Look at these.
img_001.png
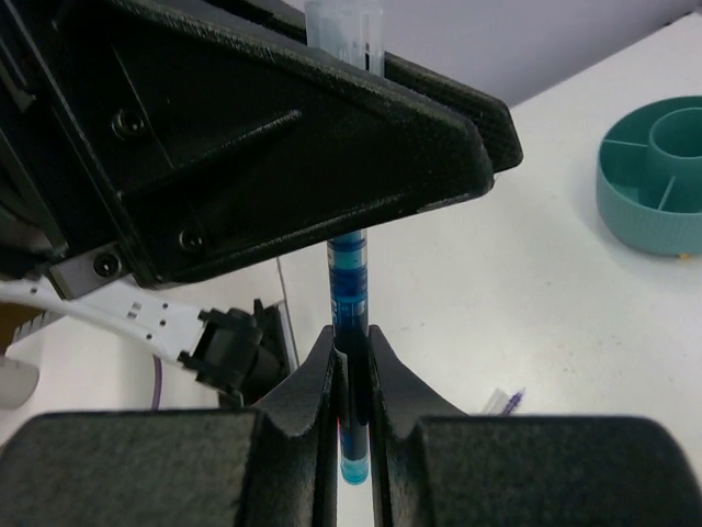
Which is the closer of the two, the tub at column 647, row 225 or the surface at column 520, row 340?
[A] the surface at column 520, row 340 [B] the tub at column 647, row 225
[B] the tub at column 647, row 225

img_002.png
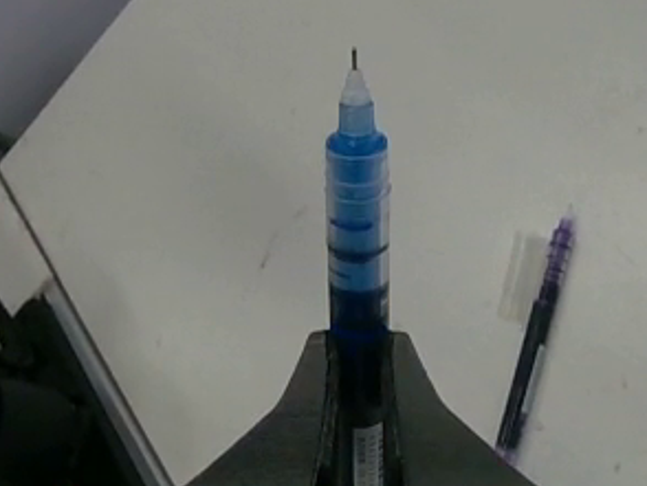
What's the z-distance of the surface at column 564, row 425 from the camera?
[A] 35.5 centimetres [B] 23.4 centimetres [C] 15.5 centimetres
[A] 35.5 centimetres

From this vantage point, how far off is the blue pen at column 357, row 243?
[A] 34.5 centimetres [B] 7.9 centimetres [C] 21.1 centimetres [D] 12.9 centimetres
[D] 12.9 centimetres

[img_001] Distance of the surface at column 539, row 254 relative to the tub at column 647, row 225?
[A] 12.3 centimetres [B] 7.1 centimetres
[A] 12.3 centimetres

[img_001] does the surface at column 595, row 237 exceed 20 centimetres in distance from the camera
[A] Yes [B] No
[A] Yes

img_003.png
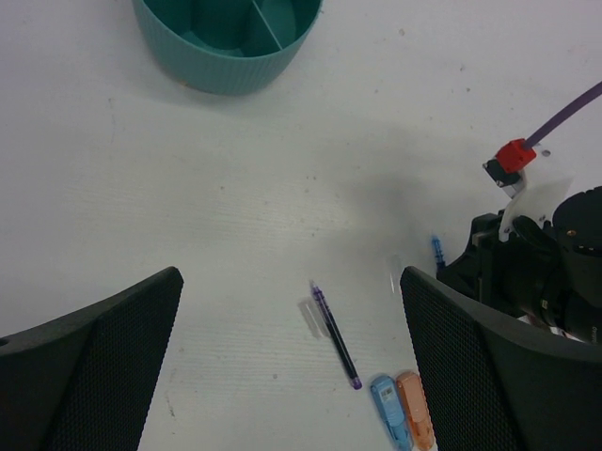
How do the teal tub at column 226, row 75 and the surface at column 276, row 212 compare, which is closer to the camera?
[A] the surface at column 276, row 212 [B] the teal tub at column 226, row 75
[B] the teal tub at column 226, row 75

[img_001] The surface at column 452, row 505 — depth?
3.0 centimetres

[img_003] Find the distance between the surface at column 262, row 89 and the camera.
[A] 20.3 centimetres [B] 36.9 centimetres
[B] 36.9 centimetres

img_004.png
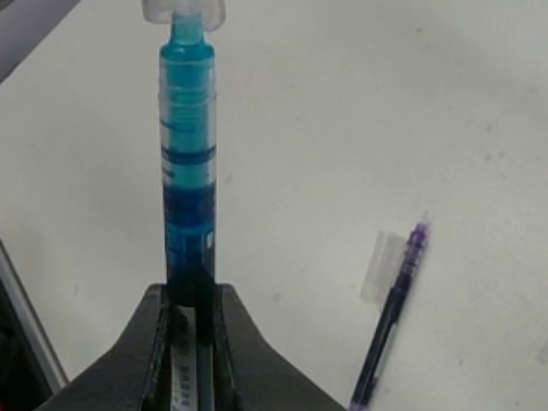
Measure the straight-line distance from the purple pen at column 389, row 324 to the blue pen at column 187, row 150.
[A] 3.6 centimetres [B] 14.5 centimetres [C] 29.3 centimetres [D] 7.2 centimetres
[C] 29.3 centimetres

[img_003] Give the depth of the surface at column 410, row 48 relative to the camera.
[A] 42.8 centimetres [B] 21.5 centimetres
[A] 42.8 centimetres

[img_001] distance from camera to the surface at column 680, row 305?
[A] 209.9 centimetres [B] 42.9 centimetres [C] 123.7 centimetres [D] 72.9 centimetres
[B] 42.9 centimetres

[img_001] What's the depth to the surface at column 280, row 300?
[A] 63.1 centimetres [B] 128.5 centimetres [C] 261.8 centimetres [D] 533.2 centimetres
[A] 63.1 centimetres

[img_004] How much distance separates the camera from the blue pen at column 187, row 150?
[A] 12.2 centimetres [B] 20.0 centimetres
[A] 12.2 centimetres

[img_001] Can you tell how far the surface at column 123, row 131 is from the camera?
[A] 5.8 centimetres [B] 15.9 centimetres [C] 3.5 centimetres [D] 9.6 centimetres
[D] 9.6 centimetres

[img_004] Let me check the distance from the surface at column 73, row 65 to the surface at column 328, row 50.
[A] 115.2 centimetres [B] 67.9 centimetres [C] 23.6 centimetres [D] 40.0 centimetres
[C] 23.6 centimetres

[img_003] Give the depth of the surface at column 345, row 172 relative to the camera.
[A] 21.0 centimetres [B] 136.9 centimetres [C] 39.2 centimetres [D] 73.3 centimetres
[C] 39.2 centimetres

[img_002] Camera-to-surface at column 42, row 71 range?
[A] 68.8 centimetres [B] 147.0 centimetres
[A] 68.8 centimetres

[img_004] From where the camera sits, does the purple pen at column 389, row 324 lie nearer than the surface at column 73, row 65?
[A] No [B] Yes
[B] Yes

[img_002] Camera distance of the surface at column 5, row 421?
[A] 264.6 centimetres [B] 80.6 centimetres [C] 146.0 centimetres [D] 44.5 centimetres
[D] 44.5 centimetres

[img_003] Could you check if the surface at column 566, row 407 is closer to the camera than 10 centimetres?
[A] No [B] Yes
[B] Yes

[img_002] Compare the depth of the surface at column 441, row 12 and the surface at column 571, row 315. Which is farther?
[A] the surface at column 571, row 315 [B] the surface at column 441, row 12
[B] the surface at column 441, row 12

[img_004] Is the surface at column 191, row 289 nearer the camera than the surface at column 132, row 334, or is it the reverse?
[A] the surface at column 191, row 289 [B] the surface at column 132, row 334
[B] the surface at column 132, row 334

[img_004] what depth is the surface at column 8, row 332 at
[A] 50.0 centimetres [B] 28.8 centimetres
[A] 50.0 centimetres

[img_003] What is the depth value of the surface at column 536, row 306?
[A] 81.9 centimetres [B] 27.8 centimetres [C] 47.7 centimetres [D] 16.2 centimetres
[B] 27.8 centimetres

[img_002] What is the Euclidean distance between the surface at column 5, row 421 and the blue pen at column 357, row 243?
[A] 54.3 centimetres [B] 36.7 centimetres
[B] 36.7 centimetres

